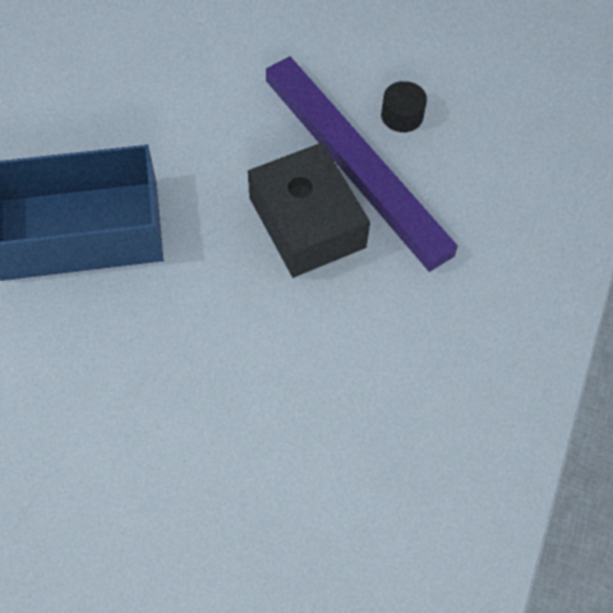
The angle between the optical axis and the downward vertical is 28 degrees.
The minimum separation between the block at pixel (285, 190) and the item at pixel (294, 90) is 1.3cm.
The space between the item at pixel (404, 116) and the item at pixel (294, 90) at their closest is 2.8cm.
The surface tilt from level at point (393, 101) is 1 degree.
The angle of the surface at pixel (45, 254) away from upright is 0 degrees.
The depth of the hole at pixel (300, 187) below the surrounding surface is 0.9cm.
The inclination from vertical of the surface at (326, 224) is 90 degrees.
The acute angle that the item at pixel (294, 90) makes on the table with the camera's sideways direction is 55 degrees.
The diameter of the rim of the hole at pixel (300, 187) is 1.7cm.
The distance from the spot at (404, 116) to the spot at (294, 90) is 8.4cm.
